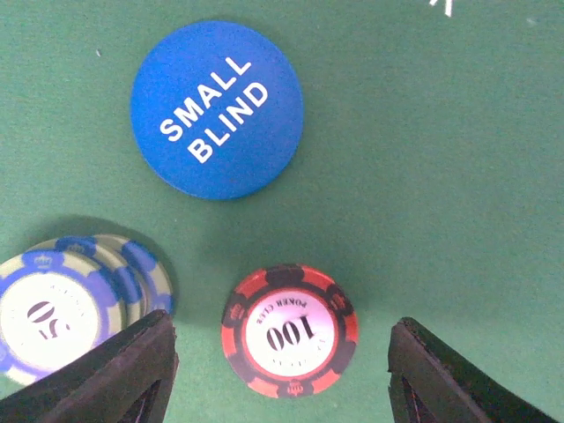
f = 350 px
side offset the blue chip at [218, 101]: Left 19 mm
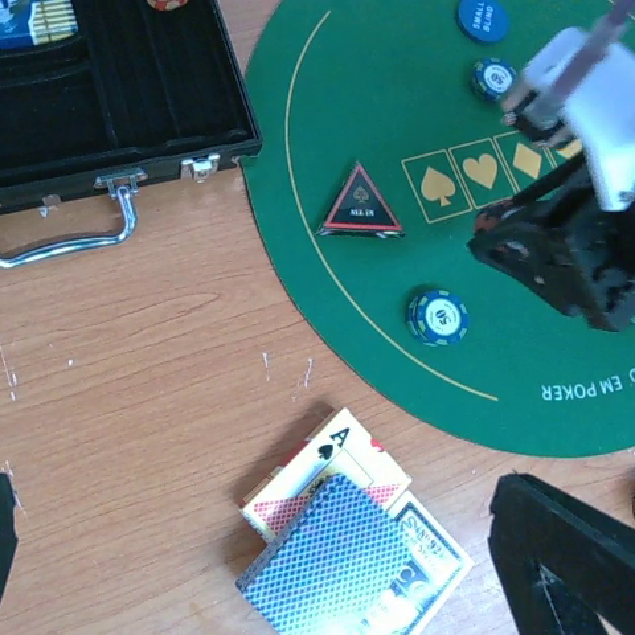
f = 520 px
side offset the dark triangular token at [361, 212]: Right 80 mm
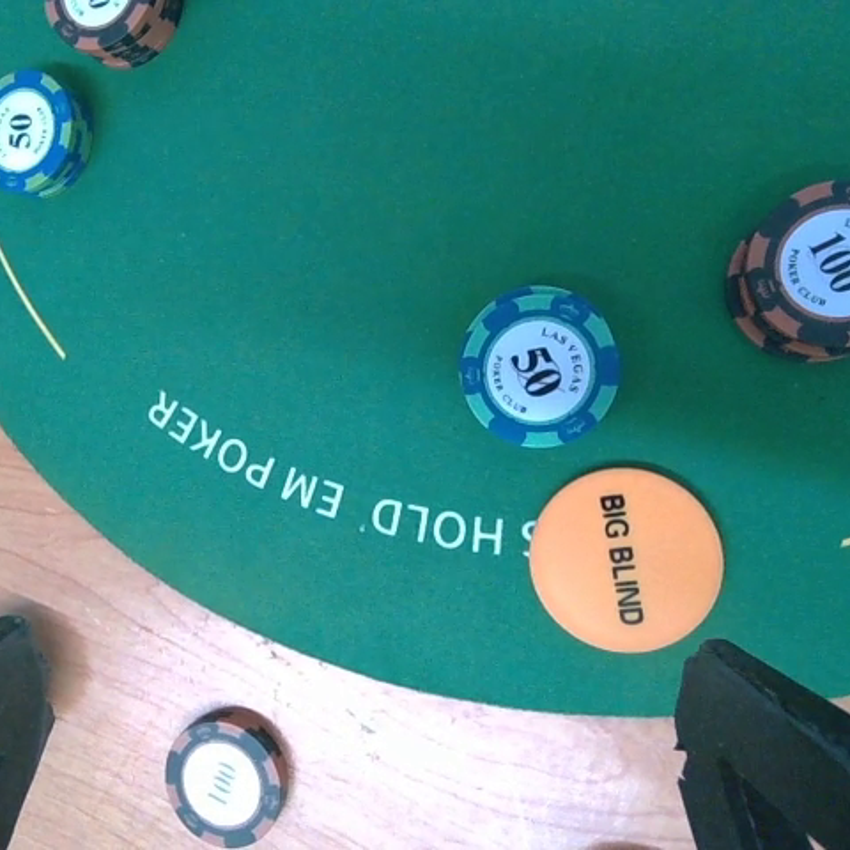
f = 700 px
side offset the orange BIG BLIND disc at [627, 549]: Right 69 mm
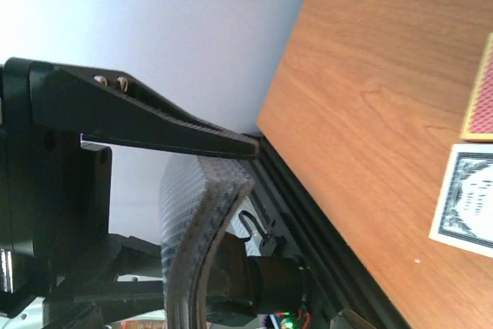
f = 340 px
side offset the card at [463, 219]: Right 149 mm
